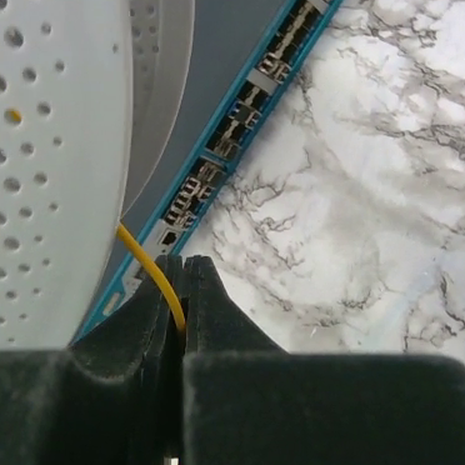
> How close are the fingertips to the marble, distance-wise? (Unit: centimetres) Just the number.
16.9
